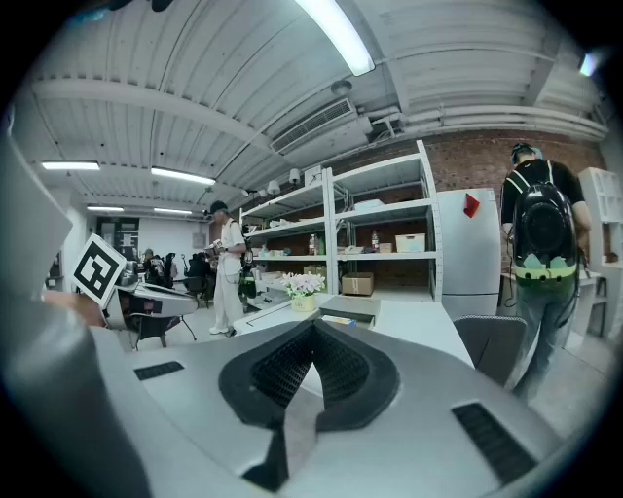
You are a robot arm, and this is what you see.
Input: Length of the straight line joining the container at pixel <343, 313> and pixel <204, 167>? Round it.
Output: about 3.6m
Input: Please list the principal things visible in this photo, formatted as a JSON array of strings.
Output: ["gripper", "shelving unit", "flowers in a pot", "table", "chair", "cardboard box", "refrigerator", "people", "backpack", "black-and-white square marker", "ceiling lights"]
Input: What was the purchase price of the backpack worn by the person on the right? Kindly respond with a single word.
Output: Unknown
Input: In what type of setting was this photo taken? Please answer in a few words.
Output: An indoor office or workshop
